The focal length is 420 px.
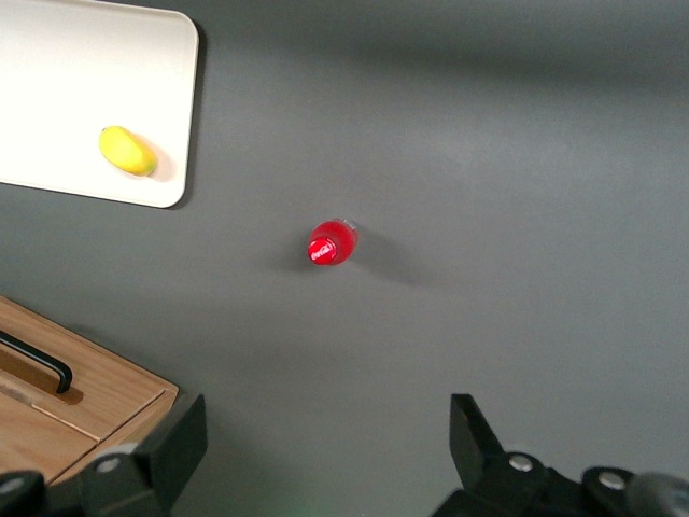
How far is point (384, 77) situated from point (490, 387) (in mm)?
464

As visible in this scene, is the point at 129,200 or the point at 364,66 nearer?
the point at 364,66

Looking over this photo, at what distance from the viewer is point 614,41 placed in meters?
0.533

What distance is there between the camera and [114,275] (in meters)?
0.617

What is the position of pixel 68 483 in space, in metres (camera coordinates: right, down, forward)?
(-0.065, 0.052, 0.095)

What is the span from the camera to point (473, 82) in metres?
0.551

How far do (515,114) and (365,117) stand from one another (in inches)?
7.90

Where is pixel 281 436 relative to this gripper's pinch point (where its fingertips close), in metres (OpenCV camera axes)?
(-0.095, 0.220, 0.480)

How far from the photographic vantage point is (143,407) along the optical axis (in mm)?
550

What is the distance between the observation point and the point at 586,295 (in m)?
0.578

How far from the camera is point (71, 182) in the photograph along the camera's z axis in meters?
0.602

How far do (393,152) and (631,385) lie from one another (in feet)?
1.565

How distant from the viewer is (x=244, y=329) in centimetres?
61.6

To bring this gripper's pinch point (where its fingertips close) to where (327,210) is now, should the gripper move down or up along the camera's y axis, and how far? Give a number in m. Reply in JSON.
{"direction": "up", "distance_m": 0.122}

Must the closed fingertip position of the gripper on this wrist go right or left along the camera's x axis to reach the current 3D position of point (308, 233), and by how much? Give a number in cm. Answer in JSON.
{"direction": "left", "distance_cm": 4.8}

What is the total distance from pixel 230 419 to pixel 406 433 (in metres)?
0.269

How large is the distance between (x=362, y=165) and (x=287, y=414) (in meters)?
0.386

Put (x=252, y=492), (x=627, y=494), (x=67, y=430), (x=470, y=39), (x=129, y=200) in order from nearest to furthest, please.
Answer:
(x=627, y=494), (x=67, y=430), (x=470, y=39), (x=129, y=200), (x=252, y=492)

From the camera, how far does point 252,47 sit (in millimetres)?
563

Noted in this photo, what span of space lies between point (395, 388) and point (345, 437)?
0.111m

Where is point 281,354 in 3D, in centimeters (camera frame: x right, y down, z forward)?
(-10.1, 14.3, 61.8)

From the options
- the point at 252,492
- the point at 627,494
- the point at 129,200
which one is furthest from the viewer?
the point at 252,492

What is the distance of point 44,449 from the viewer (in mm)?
434

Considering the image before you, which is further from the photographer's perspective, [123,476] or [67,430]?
[67,430]

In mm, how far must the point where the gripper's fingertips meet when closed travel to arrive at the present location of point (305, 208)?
453

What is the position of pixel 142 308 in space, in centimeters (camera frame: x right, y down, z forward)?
(-31.1, 7.4, 62.2)

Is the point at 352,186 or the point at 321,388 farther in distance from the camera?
the point at 321,388
